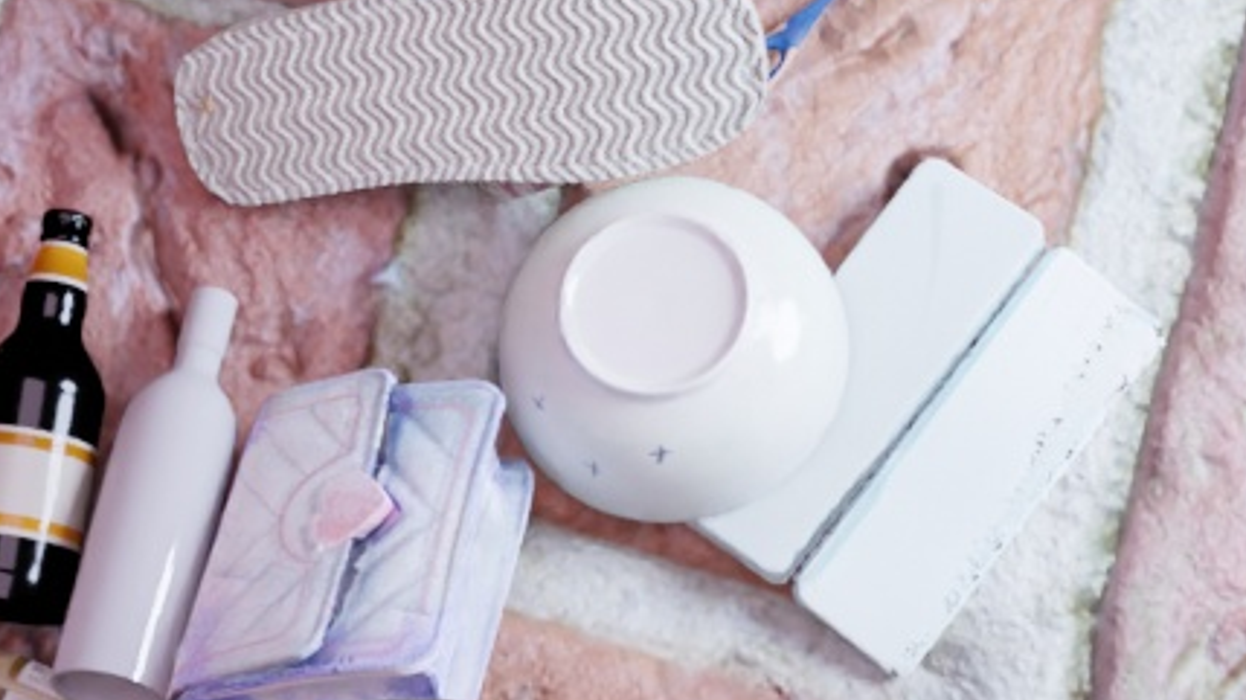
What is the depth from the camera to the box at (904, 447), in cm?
116.0
